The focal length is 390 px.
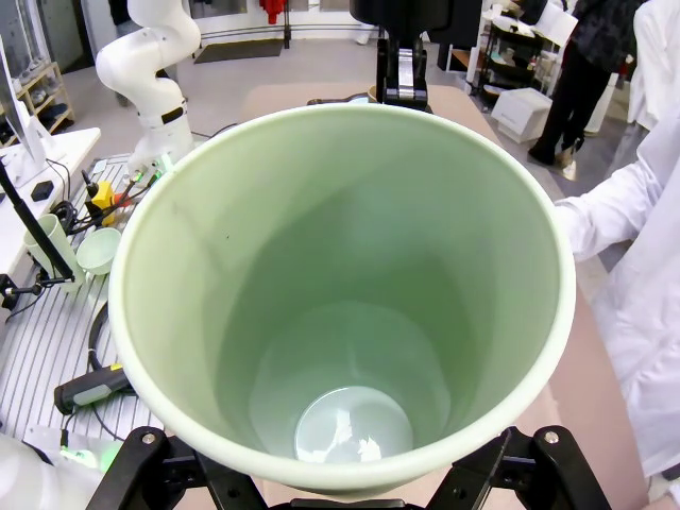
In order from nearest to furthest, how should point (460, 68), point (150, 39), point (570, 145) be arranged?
point (150, 39)
point (570, 145)
point (460, 68)

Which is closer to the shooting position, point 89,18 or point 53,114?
point 53,114

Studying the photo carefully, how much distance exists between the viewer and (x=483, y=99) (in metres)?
2.847

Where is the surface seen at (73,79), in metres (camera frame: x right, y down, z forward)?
(-3.277, -2.236, 3.472)

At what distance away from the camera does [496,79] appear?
2.742 metres

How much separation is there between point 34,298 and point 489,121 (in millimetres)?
2846

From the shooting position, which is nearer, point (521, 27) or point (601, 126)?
point (521, 27)

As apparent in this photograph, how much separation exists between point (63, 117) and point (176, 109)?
2834mm

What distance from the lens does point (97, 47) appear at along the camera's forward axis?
3134 millimetres

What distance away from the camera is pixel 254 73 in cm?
306.7

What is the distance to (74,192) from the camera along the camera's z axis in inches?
33.24

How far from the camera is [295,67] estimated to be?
3.143m

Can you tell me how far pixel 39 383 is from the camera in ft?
1.779

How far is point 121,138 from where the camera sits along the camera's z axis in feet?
7.946

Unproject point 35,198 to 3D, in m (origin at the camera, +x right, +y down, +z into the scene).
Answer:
(-0.801, -0.170, 0.763)

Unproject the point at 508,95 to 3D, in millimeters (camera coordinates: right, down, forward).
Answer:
(1117, -1149, 2296)

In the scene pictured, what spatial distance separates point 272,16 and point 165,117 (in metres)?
3.385

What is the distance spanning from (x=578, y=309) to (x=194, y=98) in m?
3.108

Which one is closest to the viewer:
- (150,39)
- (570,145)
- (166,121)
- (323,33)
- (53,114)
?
(150,39)

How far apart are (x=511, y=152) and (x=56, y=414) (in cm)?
264.3

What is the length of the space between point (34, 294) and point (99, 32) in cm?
399.3

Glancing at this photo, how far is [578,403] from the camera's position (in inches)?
16.15

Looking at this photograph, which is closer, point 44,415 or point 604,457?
point 604,457
